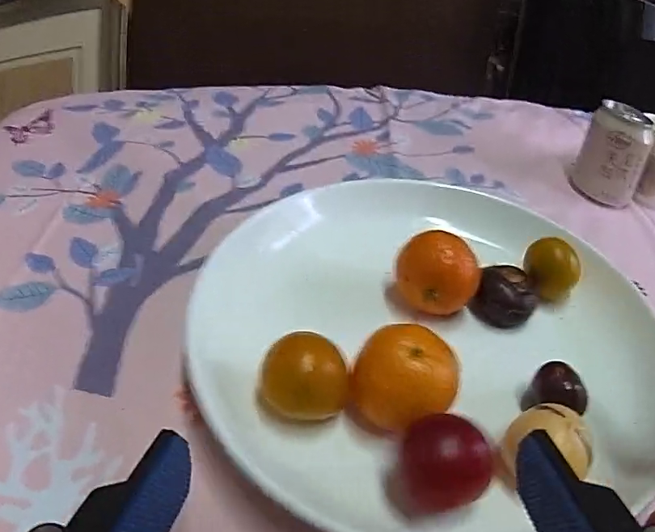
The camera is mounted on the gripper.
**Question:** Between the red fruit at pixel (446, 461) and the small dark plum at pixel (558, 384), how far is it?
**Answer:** Looks like 78mm.

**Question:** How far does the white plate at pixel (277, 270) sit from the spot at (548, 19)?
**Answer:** Roughly 989mm.

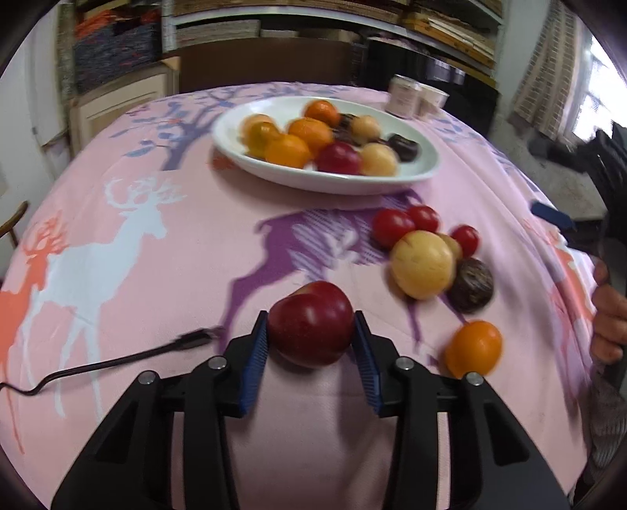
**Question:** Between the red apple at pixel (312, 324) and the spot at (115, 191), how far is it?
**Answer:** Looks like 239mm.

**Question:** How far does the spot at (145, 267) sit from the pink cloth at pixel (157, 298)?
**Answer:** Roughly 29mm.

